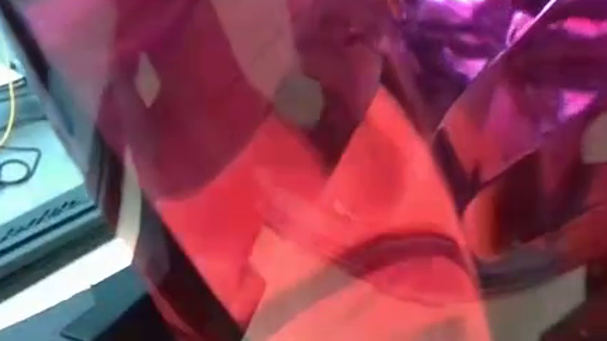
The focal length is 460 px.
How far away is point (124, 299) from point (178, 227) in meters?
0.01

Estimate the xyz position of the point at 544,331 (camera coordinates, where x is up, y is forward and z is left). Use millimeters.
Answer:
(-28, 76, -41)

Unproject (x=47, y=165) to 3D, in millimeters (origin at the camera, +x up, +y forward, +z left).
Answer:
(21, 2048, 1127)

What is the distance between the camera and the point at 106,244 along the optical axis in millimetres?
271

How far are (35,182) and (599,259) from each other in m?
2.19

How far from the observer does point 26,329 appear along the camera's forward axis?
0.06 meters

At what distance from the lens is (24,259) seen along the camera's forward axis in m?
0.26

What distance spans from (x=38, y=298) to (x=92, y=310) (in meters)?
0.20

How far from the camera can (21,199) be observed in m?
1.83

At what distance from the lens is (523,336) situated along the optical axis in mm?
76

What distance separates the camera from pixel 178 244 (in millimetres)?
71

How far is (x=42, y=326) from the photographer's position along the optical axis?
2.50 inches

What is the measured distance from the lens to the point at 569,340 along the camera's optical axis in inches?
2.95

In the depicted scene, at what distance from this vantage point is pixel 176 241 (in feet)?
0.23

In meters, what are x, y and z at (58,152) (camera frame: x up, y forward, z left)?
(0.081, 2.152, 1.132)
